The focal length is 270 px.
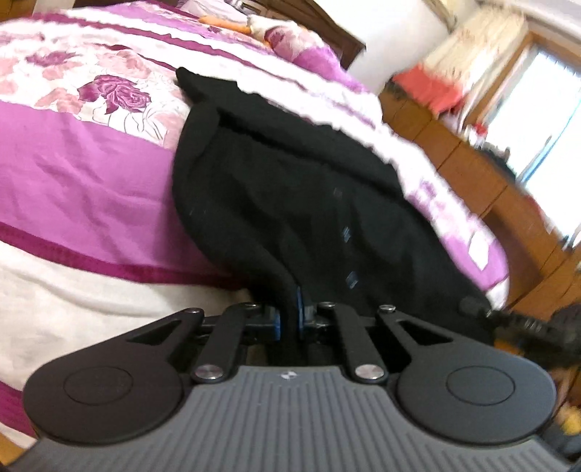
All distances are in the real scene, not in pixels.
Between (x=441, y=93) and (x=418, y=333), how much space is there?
101.44 inches

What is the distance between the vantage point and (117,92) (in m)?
0.218

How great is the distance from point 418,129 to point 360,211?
2.108 m

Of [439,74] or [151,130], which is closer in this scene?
[151,130]

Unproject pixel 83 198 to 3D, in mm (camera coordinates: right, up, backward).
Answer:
(-134, 19, -137)

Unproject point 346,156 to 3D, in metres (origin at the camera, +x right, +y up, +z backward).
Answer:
(0.090, 0.113, -0.412)

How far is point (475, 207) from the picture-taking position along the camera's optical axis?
4.800ft

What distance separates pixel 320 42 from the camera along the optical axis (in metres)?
1.157

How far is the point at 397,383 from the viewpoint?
0.176 ft

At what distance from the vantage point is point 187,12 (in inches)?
52.85

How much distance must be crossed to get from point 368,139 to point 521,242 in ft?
4.328

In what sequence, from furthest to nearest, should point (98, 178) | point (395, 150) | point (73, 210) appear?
point (395, 150), point (98, 178), point (73, 210)

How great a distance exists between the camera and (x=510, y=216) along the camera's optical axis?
48.96 inches

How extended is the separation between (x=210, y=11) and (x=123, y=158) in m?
1.936

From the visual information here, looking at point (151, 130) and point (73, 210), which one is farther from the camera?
point (151, 130)

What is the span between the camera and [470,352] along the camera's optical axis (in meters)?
0.058

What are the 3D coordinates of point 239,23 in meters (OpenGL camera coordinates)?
(-0.344, 1.387, -1.437)

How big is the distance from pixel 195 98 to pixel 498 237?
1.730 meters

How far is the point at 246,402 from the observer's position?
49mm

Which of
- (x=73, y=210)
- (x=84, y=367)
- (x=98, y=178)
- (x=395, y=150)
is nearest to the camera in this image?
(x=84, y=367)

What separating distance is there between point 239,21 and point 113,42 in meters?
1.550

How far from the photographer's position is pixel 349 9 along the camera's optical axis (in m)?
1.771

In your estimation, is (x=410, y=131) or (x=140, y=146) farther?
(x=410, y=131)
